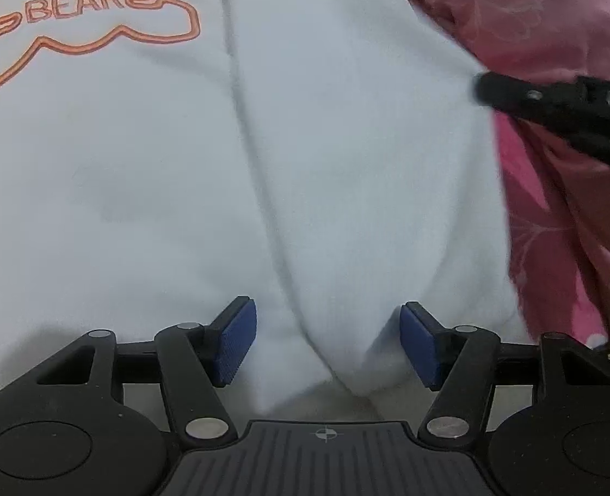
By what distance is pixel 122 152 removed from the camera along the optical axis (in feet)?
0.471

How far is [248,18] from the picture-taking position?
0.617ft

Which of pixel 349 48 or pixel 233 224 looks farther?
pixel 349 48

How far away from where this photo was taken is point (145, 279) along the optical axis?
135mm

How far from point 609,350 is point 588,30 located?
0.260m

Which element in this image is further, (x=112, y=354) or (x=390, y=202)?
(x=390, y=202)

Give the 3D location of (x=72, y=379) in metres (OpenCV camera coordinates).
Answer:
(-0.053, 0.030, 0.079)

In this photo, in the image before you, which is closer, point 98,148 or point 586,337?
point 98,148

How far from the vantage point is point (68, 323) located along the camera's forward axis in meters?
0.117

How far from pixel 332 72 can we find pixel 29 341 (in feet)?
0.570

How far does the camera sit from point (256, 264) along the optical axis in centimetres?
15.6

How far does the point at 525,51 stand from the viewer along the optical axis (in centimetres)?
24.9

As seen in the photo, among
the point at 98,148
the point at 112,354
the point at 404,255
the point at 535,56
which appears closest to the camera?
the point at 112,354

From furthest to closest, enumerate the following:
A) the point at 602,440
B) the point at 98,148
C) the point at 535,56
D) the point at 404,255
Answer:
the point at 535,56 → the point at 404,255 → the point at 98,148 → the point at 602,440

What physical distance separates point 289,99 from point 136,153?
74 millimetres

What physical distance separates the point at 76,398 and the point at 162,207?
0.299ft

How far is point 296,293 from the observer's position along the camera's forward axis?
6.14 inches

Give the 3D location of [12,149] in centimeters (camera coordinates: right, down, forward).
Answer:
(-10.9, -3.3, 12.0)

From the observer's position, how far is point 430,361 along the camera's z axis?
0.104m

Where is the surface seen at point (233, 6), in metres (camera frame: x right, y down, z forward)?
(-0.040, -0.126, 0.188)

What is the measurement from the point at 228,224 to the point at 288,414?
2.96 inches

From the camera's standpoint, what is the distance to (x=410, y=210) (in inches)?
7.01

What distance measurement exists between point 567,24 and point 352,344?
0.855 feet
